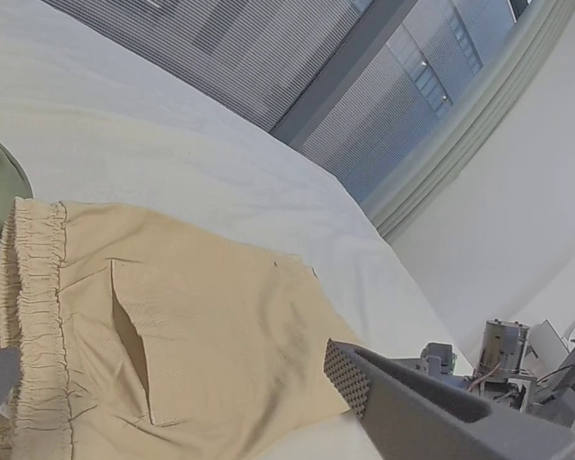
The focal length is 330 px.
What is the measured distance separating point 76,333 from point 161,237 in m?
0.121

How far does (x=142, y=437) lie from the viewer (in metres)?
0.153

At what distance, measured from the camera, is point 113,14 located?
86.6cm

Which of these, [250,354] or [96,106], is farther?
[96,106]

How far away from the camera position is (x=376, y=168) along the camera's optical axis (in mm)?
1969

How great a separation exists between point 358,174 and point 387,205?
245 mm

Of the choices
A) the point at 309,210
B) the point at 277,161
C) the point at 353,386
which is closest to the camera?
the point at 353,386

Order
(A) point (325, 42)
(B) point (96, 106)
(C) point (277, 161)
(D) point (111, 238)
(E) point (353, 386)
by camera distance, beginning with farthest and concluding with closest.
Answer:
(A) point (325, 42), (C) point (277, 161), (B) point (96, 106), (D) point (111, 238), (E) point (353, 386)

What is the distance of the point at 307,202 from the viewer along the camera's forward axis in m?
0.932

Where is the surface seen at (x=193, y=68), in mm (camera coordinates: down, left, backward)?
(-649, 348, -1180)

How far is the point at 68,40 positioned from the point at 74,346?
0.724 metres

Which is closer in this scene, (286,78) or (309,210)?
(309,210)

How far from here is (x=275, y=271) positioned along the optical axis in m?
0.442

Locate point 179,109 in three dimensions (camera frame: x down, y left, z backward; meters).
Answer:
(-0.294, 0.250, -0.732)

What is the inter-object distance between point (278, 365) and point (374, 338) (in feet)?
1.112

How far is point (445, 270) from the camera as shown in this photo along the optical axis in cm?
210.2

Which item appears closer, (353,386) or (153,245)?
(353,386)

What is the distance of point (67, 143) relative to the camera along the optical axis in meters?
0.313

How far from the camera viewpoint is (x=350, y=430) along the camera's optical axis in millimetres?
370

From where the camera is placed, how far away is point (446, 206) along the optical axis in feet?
7.019

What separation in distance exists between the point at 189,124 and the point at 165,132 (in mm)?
173

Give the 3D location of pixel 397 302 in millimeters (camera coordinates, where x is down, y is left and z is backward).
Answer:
(187, -287, -875)

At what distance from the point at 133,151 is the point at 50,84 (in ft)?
0.568
